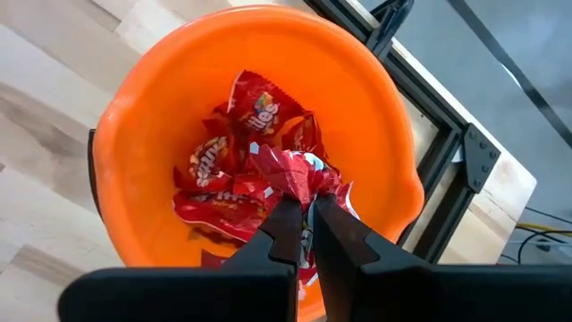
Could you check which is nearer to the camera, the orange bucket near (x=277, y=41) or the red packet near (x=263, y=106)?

The orange bucket

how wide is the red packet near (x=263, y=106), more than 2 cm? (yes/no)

Yes

